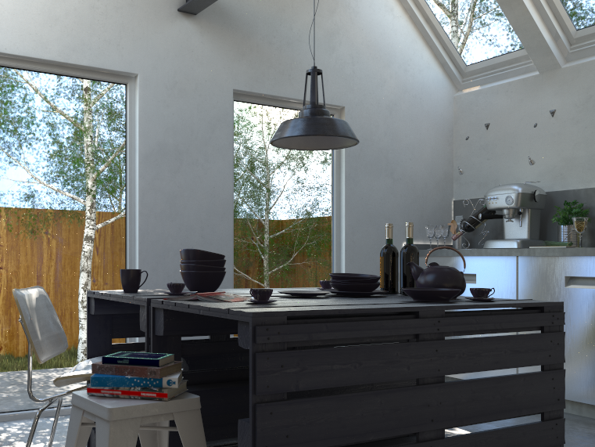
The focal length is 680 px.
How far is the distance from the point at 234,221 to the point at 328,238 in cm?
84

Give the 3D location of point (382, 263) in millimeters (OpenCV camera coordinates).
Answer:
(408, 196, 3372)

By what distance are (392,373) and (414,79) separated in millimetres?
3845

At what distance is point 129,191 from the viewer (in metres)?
4.32

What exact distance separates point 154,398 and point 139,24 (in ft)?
9.59

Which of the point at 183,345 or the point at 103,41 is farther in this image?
the point at 103,41

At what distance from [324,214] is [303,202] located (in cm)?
22

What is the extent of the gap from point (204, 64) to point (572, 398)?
3.17 metres

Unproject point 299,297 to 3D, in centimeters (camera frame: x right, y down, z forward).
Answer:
(0, 32, 295)

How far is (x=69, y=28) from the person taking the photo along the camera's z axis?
409cm

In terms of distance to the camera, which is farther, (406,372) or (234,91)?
(234,91)

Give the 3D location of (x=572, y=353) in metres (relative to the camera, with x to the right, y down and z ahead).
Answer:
(1.70, 0.81, 4.39)

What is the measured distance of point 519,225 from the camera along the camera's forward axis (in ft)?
16.4

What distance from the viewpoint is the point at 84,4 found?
4147 millimetres

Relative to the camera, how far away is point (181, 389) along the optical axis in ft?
7.39

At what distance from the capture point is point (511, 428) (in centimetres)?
267

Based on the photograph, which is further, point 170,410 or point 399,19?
point 399,19

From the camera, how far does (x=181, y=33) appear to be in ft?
14.8

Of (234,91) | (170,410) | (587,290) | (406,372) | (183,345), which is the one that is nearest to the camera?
(170,410)

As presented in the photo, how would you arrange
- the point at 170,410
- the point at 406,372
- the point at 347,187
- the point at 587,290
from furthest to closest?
the point at 347,187 → the point at 587,290 → the point at 406,372 → the point at 170,410

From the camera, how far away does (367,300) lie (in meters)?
2.83

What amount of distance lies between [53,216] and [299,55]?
2157mm

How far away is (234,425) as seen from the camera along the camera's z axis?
284 cm
